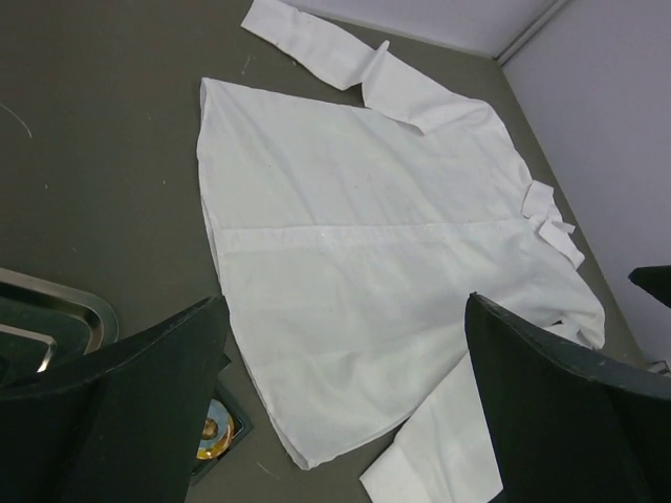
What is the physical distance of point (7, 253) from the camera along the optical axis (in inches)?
13.76

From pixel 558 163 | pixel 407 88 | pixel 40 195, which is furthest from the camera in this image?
pixel 558 163

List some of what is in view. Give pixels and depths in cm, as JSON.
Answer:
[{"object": "metal tray", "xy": [63, 304], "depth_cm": 34.8}, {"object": "garment", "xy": [346, 241], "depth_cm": 51.9}]

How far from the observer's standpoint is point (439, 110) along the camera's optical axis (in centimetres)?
70.3

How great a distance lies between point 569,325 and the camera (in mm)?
616

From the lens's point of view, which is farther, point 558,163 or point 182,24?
point 558,163

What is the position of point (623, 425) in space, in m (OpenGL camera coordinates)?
(0.044, -0.027, -0.063)

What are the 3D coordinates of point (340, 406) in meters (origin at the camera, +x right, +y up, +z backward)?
(-0.001, -0.160, -0.426)

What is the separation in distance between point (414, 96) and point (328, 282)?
0.41 m

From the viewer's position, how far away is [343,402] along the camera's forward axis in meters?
0.43

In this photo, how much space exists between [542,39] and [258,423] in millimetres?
933

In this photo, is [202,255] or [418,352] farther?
[418,352]

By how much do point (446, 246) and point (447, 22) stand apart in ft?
1.64

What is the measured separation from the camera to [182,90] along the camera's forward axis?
498mm

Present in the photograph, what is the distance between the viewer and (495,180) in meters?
0.72

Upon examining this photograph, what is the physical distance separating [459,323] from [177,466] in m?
0.48

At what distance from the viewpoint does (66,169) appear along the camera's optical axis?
39.9 centimetres

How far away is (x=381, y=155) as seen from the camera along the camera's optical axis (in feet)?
2.01
